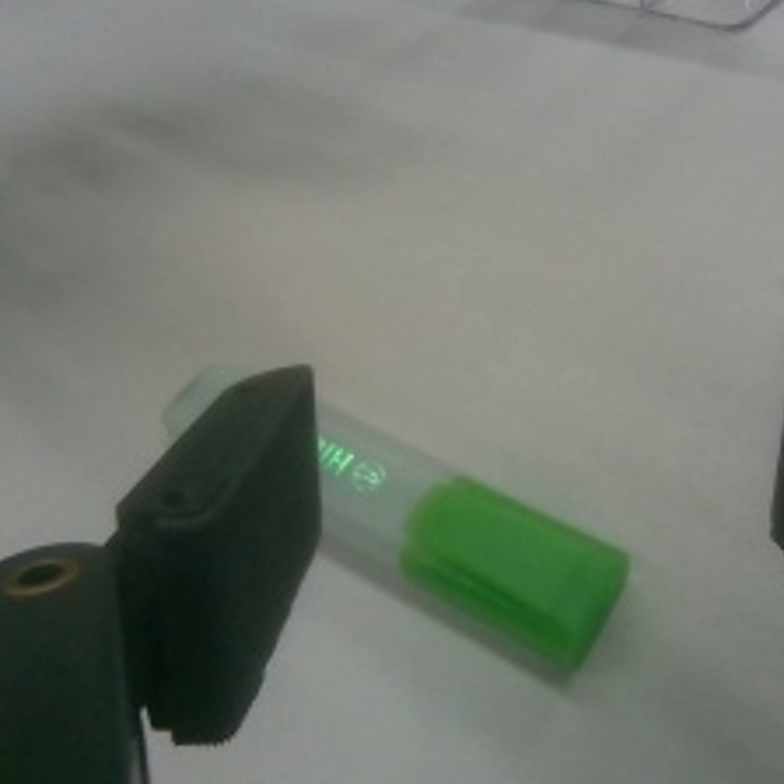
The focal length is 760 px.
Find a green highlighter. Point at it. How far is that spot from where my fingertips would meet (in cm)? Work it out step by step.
Where the fingertips would meet: at (538, 408), depth ≈ 11.2 cm
Green highlighter: at (512, 565), depth ≈ 14.4 cm
Forward = object depth - fingertip depth = 14.4 - 11.2 = 3.2 cm
Right of the fingertips ≈ -0.2 cm
Down from the fingertips ≈ 3.2 cm
Distance = sqrt(forward^2 + right^2 + down^2) = sqrt(3.2^2 + (-0.2)^2 + 3.2^2) = 4.5 cm
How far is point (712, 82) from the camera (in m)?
0.262
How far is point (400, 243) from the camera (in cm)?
23.8
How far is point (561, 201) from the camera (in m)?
0.236
